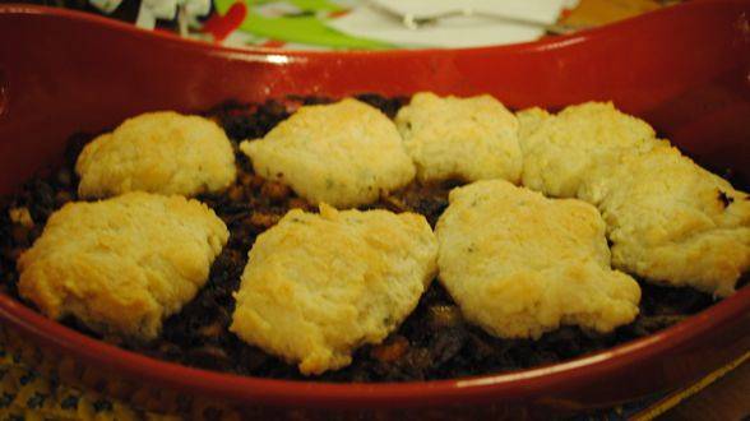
Question: Camera-to-cracked biscuit crust at (123, 260) range? Roughly is fine.
Answer: about 34 cm

Question: If you measured the cracked biscuit crust at (123, 260) with a tape, what would you get along its longest side? Roughly is fine.
Answer: about 7 cm

